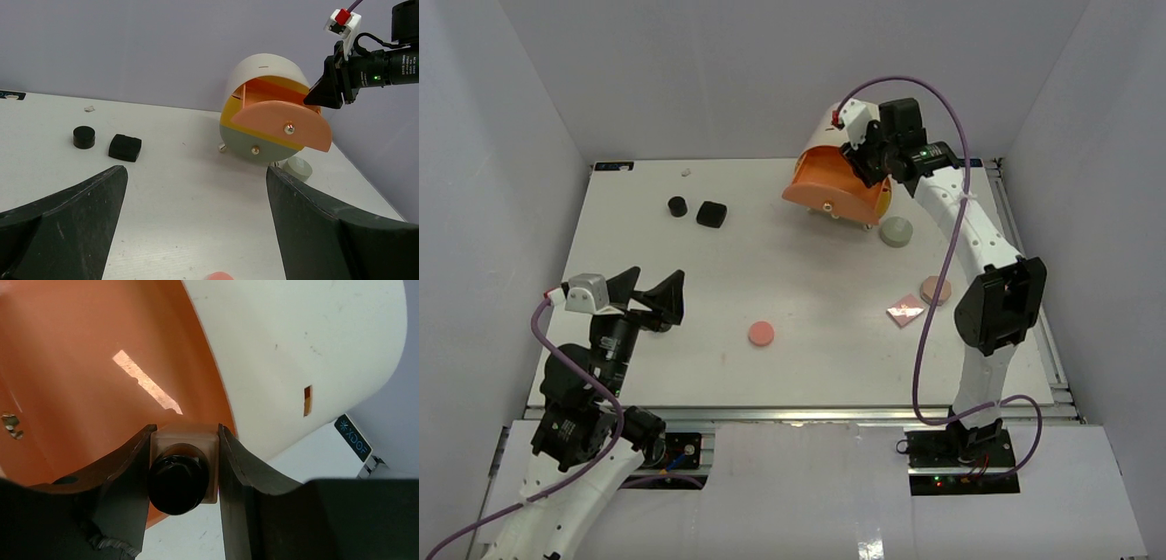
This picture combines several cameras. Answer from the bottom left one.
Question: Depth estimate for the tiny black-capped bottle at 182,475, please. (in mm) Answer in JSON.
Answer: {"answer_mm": 100}

